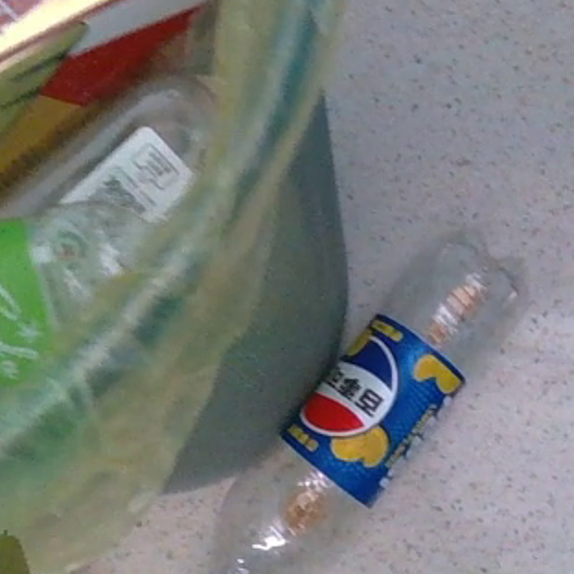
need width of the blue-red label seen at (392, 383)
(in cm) About 5.0 centimetres.
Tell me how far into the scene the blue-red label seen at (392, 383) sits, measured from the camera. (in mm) About 334 millimetres.
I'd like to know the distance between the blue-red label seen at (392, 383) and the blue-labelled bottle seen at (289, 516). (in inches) About 3.0 inches.
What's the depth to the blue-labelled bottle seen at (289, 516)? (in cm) About 32.9 centimetres.
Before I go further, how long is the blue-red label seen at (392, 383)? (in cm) About 7.5 centimetres.
